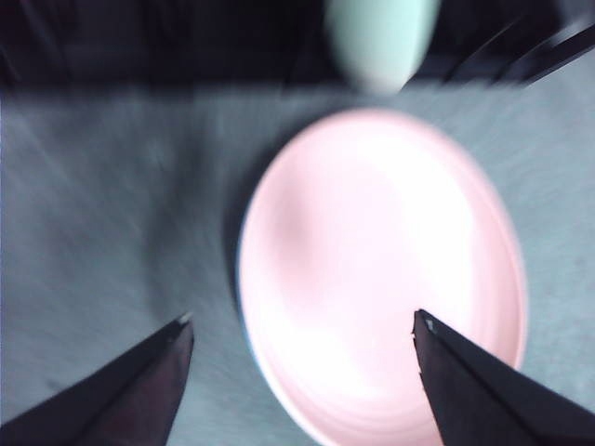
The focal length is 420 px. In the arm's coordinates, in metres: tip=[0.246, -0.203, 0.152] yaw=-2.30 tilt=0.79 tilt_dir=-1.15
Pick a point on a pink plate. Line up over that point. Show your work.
Pink plate: pixel (381, 269)
Spot straight below the gripper: (218, 349)
Offset right in the picture ≈ 0.102 m
Offset up in the picture ≈ 0.052 m
Picture right, in the arm's axes = (cos(yaw), sin(yaw)) = (cos(-2.30), sin(-2.30)) = (-0.666, -0.746)
Picture up, in the arm's axes = (-sin(yaw), cos(yaw)) = (0.746, -0.666)
Move = offset right × picture right + offset up × picture up = 0.102 × (-0.666, -0.746) + 0.052 × (0.746, -0.666) = (-0.029, -0.111) m
Target = tip + move = (0.246, -0.203) + (-0.029, -0.111) = (0.217, -0.314) m
Length of the move = √((-0.029)² + (-0.111)²) = 0.115 m
Already lined up (within 0.02 m)? 0.115 ≥ 0.02, so no
